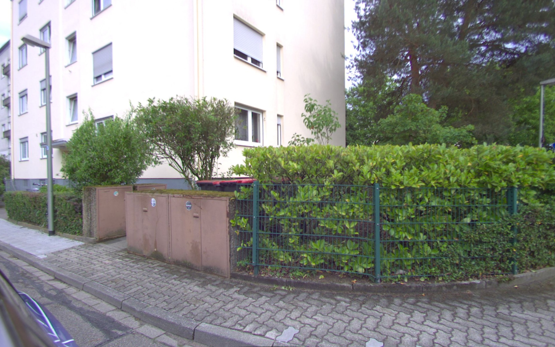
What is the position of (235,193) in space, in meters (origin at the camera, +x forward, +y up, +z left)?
(4.08, -0.28, 0.54)

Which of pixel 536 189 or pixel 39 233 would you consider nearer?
pixel 536 189

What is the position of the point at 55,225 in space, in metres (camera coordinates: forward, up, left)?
(6.99, -1.24, 5.27)

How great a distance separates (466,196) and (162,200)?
4.17 metres

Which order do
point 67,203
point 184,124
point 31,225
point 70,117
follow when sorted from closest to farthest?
point 184,124, point 67,203, point 31,225, point 70,117

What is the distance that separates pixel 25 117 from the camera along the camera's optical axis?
17204 mm

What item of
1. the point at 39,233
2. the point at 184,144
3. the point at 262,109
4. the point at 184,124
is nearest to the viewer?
the point at 184,144

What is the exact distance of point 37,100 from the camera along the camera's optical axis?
15946mm

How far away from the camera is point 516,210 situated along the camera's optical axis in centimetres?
344

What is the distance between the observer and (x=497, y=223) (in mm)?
3424

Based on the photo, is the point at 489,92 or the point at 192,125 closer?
the point at 192,125

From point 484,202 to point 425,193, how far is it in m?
0.68

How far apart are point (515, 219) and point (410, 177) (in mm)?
1384

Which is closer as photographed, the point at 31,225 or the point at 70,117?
the point at 31,225

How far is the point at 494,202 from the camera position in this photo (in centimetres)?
345

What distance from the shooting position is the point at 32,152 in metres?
16.5

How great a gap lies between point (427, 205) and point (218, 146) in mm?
3424

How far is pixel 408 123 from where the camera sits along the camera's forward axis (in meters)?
7.98

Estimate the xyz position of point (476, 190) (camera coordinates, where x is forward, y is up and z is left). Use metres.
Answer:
(3.44, -0.21, -2.43)

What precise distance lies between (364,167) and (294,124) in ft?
30.0

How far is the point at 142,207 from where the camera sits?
15.5 feet

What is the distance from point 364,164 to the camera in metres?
3.53

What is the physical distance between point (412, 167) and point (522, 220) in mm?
1366
